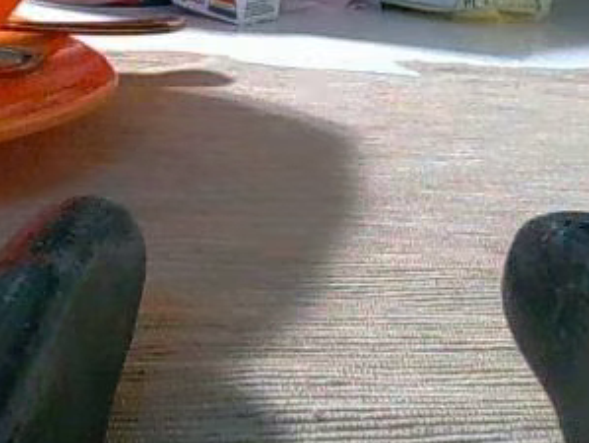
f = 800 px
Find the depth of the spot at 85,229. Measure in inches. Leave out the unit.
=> 3.4
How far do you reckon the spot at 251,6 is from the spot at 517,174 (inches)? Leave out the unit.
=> 8.4
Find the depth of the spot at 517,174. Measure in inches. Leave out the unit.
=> 7.4
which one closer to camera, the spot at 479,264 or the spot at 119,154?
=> spot at 479,264
